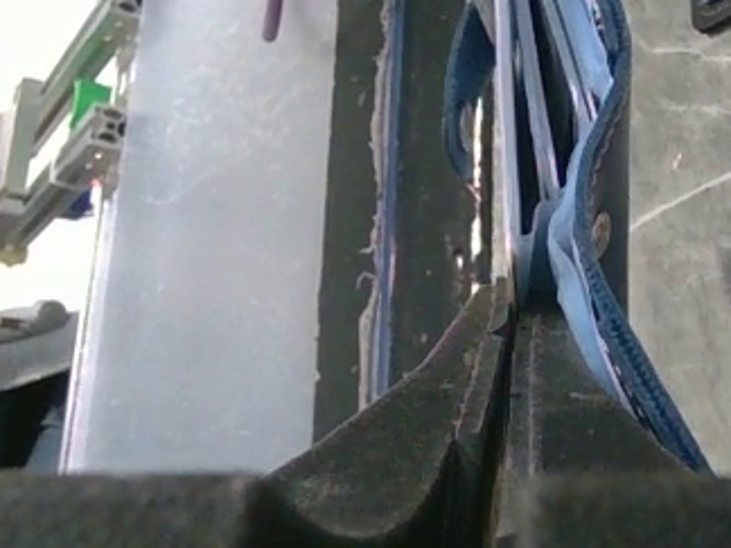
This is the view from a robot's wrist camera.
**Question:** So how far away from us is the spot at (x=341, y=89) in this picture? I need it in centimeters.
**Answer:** Its depth is about 46.4 cm.

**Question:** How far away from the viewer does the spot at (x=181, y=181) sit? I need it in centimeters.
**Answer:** I'd say 66.8 cm.

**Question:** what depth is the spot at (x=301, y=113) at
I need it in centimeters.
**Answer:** About 50.7 cm.

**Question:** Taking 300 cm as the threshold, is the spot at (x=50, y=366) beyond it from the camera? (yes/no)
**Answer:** No

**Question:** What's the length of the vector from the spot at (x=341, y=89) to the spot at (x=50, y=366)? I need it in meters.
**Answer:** Straight line: 0.845 m.

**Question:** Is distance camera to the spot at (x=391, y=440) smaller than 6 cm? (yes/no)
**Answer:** No

